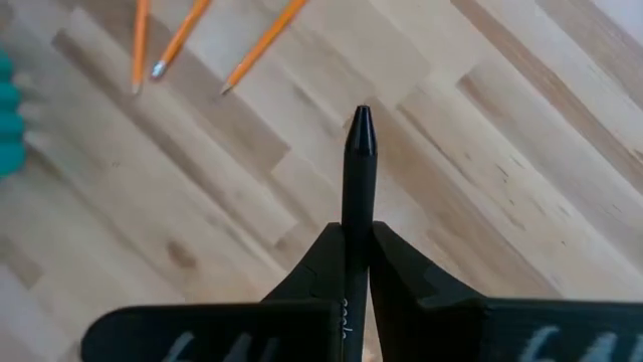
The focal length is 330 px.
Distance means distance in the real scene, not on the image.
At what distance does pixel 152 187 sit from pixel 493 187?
0.313 meters

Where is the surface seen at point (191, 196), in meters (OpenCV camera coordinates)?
(-0.127, 0.014, 0.305)

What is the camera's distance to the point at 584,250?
0.932 feet

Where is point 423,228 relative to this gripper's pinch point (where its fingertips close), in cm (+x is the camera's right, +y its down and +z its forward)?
(7.6, 2.4, 18.3)

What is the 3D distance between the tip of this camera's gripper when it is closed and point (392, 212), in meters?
0.189

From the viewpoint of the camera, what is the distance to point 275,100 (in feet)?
0.940

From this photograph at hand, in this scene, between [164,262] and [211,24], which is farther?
[164,262]

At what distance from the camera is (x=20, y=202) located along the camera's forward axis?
32.5 cm

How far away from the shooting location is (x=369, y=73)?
0.277m

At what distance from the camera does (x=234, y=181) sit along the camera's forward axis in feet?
0.987

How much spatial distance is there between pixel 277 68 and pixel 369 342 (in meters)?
0.266

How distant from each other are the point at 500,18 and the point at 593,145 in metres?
0.132

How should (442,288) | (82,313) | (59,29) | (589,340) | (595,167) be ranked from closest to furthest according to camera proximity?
(589,340), (442,288), (595,167), (59,29), (82,313)

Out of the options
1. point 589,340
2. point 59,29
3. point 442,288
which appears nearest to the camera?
point 589,340

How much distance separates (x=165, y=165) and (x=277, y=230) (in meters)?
0.122

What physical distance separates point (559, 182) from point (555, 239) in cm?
5.1

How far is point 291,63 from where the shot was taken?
28.1 cm

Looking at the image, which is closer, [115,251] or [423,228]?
[423,228]

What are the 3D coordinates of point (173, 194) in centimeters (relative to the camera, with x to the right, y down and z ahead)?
(-14.5, 1.2, 30.7)

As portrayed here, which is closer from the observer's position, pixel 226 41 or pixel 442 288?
pixel 442 288

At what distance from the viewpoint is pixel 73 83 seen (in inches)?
11.91

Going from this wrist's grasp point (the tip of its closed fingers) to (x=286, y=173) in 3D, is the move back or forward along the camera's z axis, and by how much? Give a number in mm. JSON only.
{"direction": "forward", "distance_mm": 186}

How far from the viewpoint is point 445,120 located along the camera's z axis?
0.910ft

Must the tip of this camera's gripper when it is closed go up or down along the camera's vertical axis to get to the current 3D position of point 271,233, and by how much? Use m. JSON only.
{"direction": "down", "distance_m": 0.030}

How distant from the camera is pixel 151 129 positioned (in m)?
0.301

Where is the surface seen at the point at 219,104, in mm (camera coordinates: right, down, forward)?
(-96, -70, 292)

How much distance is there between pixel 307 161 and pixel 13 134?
10.50 inches
